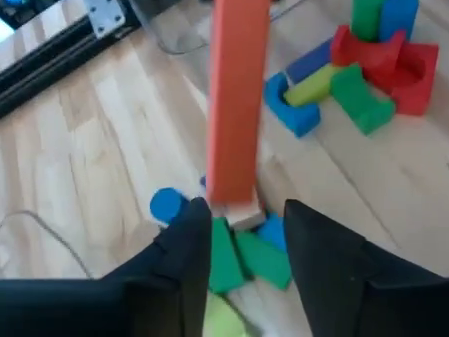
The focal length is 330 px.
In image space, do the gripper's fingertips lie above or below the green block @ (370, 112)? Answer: below
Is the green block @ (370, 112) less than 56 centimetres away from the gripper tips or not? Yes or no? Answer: yes
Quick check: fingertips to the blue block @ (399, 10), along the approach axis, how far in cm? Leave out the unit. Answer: 22.1
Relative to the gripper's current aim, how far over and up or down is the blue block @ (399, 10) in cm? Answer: 15.3 to the right; 8.4 up
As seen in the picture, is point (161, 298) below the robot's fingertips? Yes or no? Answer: yes
